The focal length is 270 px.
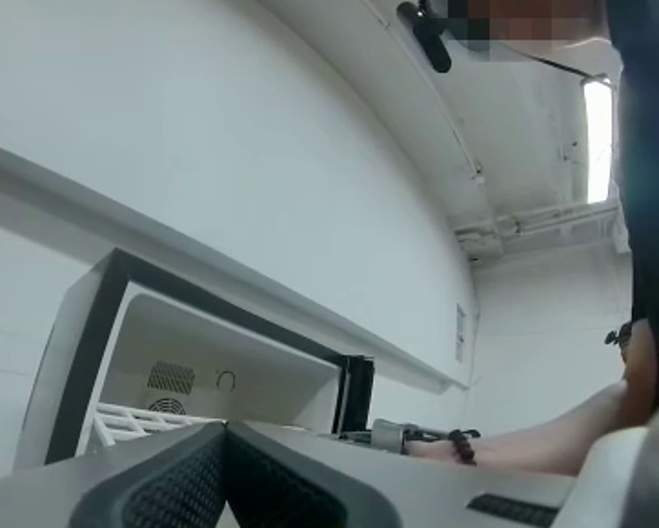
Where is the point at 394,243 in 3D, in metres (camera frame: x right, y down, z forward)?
(0.416, -0.134, 1.859)

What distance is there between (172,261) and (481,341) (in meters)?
3.598

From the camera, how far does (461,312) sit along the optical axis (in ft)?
9.661

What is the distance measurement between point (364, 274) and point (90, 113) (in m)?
1.368

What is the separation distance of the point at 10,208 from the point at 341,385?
933 mm

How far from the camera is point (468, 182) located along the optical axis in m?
2.650

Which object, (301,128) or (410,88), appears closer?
(301,128)

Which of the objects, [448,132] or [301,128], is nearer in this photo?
[301,128]

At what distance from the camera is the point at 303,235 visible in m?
1.160

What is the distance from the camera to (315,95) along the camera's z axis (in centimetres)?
150.7

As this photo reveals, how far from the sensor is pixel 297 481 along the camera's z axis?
6.3 centimetres

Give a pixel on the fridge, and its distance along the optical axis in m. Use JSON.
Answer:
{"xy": [192, 366], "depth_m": 0.428}

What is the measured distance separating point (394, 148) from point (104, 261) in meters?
2.380

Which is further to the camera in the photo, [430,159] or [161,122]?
[430,159]

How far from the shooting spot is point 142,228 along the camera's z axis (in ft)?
2.252

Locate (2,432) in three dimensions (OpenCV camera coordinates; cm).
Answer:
(-75.5, 42.4, 27.7)

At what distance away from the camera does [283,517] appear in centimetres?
6.3

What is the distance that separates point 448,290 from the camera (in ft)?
8.784
